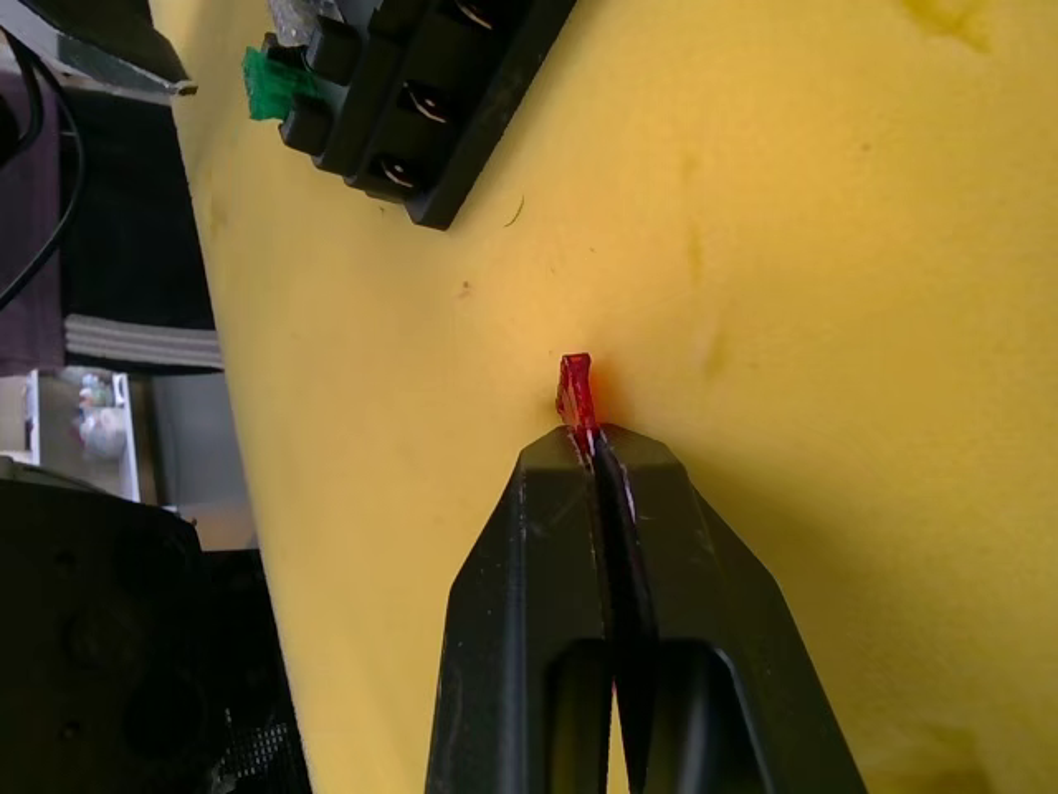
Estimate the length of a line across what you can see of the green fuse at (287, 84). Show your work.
Physical span ≈ 1.3 cm
Edge pixels: (245, 84), (313, 84)
Span in the image = 313 - 245 = 68 px
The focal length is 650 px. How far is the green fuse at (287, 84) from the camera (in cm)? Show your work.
Depth = focal length · physical span / span in the image = 650 · 1.3 / 68 = 12.4 cm
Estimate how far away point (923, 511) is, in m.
0.069
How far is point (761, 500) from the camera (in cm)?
8.3
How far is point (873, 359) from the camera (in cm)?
7.3
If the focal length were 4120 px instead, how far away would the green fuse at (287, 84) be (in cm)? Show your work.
Depth = focal length · physical span / span in the image = 4120 · 1.3 / 68 = 78.8 cm
